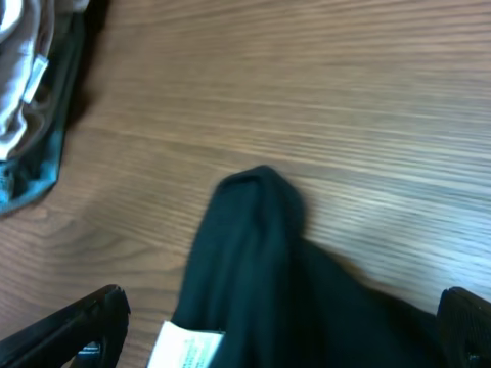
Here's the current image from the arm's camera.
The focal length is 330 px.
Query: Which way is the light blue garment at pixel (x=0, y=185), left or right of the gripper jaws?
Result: left
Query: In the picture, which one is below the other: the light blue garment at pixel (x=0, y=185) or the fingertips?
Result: the fingertips
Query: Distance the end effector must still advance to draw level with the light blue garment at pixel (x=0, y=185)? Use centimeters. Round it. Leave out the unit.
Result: 18
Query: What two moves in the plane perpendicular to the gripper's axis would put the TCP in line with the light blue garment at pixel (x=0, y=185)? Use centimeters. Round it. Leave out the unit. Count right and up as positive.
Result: [-24, -5]
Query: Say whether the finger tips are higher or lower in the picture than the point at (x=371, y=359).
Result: higher
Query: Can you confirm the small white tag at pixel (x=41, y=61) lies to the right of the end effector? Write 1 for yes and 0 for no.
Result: 0
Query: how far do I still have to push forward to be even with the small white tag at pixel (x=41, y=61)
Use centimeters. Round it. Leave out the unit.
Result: 22
